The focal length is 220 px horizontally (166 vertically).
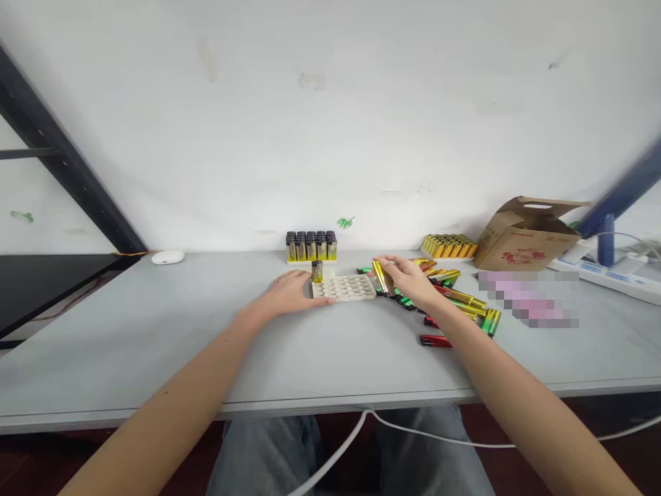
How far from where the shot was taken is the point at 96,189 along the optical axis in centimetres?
46.7

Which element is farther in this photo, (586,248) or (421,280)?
(586,248)

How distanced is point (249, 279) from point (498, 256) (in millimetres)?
581

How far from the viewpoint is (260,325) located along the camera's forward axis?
1.030ft

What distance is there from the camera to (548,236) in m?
0.42

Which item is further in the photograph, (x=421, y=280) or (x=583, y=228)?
(x=583, y=228)

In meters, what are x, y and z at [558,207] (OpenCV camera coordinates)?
(0.472, -0.111, 0.437)

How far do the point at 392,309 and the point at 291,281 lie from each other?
190 millimetres

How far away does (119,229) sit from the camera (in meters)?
0.52

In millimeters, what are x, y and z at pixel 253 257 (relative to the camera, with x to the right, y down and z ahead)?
(-192, 33, 556)

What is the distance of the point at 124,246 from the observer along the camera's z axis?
535mm

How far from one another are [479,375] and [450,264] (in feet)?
1.08

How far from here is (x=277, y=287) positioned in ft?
1.23

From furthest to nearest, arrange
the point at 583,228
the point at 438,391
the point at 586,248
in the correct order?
the point at 583,228, the point at 586,248, the point at 438,391

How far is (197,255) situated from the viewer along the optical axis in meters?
0.56

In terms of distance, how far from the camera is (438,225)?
55.6 cm

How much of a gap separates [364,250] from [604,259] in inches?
24.13

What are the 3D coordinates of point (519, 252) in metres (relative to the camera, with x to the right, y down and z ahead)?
(0.410, 0.012, 0.461)

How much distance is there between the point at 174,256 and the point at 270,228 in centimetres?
23.3

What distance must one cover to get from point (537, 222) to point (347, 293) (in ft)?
1.56

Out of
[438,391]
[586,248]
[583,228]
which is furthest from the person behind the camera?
[583,228]

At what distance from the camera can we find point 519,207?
18.35 inches
